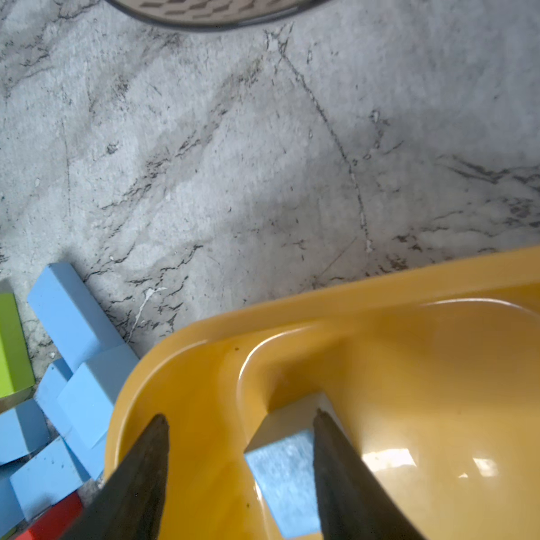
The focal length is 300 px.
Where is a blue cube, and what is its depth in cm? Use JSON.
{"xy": [88, 394], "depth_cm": 14.6}
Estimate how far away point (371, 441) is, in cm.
12.0
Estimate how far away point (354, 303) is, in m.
0.062
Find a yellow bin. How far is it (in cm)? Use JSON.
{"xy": [497, 370], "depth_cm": 10.4}
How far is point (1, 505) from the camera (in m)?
0.189
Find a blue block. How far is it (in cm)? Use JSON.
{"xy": [74, 319], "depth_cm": 16.7}
